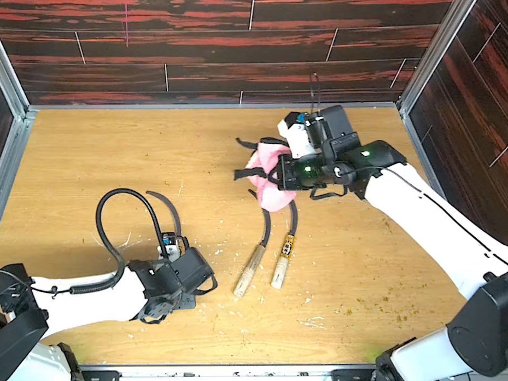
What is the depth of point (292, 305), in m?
0.859
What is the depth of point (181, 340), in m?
0.815
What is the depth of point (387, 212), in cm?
55.0
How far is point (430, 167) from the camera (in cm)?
114.2
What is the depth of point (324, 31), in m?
1.028
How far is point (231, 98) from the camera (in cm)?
123.5
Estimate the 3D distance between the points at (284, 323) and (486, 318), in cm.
46.6
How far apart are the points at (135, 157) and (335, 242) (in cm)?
56.0
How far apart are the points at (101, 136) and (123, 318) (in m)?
0.665
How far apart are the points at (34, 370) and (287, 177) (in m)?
0.493
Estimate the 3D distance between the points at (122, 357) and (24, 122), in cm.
74.9
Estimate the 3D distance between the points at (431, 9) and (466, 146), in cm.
35.3
